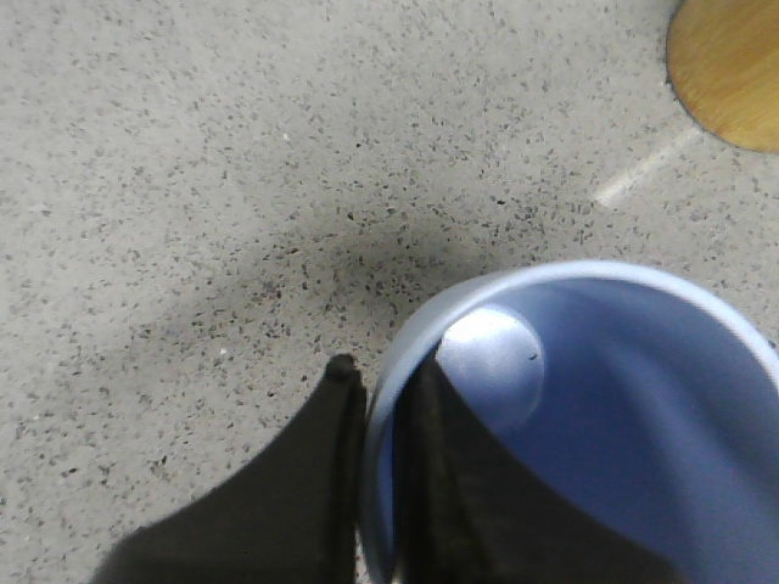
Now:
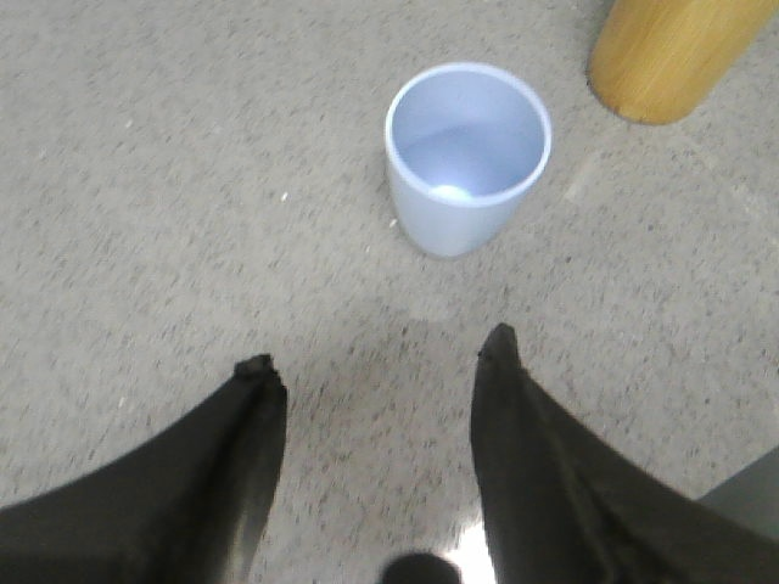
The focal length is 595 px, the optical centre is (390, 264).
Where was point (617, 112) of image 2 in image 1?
[718, 135]
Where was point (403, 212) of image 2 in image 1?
hidden
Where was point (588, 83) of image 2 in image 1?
[669, 80]
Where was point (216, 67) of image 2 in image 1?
[30, 91]
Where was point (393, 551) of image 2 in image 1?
out of view
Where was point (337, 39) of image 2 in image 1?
[238, 21]
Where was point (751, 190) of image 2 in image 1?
out of view
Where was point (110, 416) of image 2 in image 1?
out of view
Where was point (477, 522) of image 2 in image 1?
out of view
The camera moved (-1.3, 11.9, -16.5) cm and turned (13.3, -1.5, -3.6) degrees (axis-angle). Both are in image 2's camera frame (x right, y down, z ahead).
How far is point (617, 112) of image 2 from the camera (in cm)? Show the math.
Match in image 1: (718, 135)
Lens distortion: small
Without the rotation = (718, 135) rotated by (-13.3, 1.5, 3.6) degrees = (735, 295)
Disparity in y = 295 − 112 = 183 px
Pixels from centre = 295 − 264 = 31 px
Depth = (focal length × move down − pixels from centre × move ahead) ÷ disparity = (595 × 11.9 − 31 × (-16.5)) ÷ 183 = (7080.5 − (-511.5)) ÷ 183 = 7592 ÷ 183 = 41.5 cm
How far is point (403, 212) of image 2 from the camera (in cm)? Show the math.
Match in image 1: hidden, so can't triangulate
Estimated depth ≈ 32.2 cm
